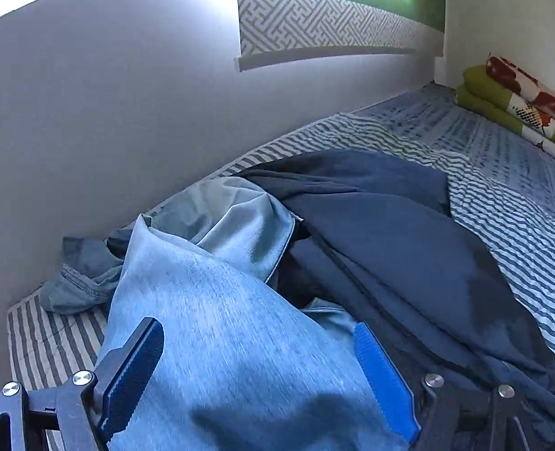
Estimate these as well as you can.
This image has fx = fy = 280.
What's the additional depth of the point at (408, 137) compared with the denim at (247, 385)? 567 mm.
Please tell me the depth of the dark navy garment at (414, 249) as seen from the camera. 217 mm.
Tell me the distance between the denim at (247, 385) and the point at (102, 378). 83 mm.
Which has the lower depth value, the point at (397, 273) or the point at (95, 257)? The point at (397, 273).
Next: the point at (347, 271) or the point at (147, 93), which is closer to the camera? The point at (347, 271).
